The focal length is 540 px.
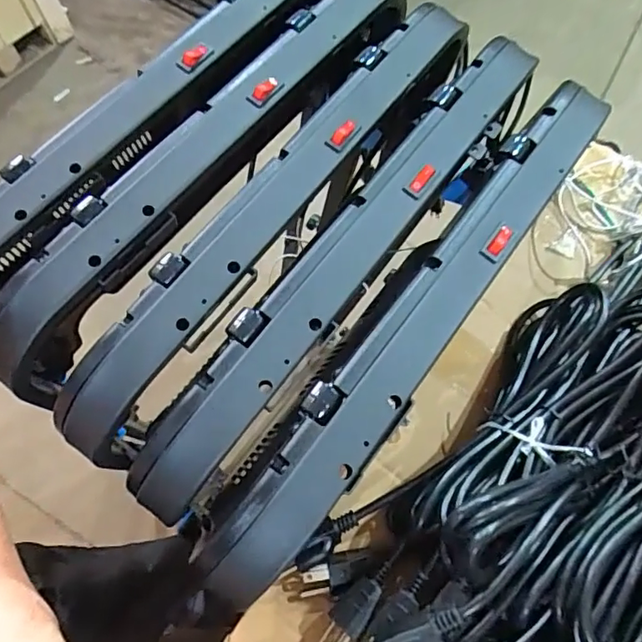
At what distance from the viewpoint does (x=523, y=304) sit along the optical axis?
468 millimetres

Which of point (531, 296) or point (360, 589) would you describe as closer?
point (360, 589)

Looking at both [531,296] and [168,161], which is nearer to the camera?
[168,161]

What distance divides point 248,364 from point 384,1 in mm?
335

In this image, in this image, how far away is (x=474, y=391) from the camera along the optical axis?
0.448 meters

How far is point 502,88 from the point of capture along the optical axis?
0.402 m

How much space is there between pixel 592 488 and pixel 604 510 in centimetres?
1.9

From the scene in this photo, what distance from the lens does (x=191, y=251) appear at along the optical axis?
0.354m

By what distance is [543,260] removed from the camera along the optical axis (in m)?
0.484

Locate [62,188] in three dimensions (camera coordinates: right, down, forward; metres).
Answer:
(-0.187, -0.096, 0.380)

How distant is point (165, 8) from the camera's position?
198.2cm

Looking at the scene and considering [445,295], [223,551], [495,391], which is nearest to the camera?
[223,551]

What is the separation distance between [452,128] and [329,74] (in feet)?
0.357

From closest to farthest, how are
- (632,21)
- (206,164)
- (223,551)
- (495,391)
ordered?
(223,551)
(206,164)
(495,391)
(632,21)

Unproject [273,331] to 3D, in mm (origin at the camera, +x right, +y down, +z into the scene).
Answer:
(-30, 7, 338)

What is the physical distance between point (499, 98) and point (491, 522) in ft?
0.976

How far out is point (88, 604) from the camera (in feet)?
1.711

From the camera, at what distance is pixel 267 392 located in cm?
32.9

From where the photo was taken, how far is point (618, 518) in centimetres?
32.4

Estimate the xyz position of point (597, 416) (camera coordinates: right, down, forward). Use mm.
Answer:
(188, 64, 372)

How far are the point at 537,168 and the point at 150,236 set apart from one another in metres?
0.276

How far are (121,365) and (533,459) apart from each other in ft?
0.905
